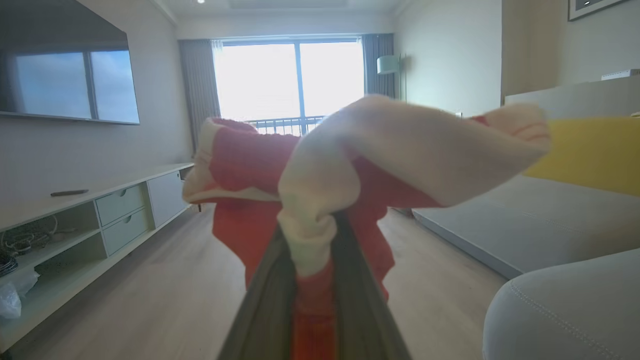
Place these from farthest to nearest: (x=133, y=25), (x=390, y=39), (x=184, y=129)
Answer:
(x=390, y=39)
(x=184, y=129)
(x=133, y=25)

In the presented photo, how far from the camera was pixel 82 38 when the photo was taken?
148.9 cm

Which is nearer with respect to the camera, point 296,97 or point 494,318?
point 494,318

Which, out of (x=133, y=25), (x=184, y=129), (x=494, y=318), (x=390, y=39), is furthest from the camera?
(x=390, y=39)

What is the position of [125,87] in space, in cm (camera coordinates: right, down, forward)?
(-149.0, -71.3, 189.4)

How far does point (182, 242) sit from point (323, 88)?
2778mm

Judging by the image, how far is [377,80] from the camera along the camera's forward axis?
11.648 ft

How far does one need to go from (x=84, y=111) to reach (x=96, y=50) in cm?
48.9

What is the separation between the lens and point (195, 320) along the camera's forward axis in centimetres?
102.9

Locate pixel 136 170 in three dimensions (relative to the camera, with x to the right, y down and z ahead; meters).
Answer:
(-1.455, -0.074, 2.000)

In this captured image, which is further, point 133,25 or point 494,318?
point 133,25

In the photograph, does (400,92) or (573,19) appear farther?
(400,92)

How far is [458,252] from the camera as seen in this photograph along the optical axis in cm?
135.8

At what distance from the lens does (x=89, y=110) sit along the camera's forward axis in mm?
1501

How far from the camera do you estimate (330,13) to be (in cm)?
327.6

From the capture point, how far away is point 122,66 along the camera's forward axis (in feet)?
6.156

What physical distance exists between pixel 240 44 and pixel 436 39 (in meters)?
2.492

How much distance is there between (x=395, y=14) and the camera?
11.035 ft

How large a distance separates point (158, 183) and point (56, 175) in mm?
497

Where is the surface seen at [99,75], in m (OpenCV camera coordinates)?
(-1.467, -0.694, 1.620)

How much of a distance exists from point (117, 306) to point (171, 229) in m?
0.996

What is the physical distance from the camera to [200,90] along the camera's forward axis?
323.6 centimetres

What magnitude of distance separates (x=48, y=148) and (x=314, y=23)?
3.081 meters
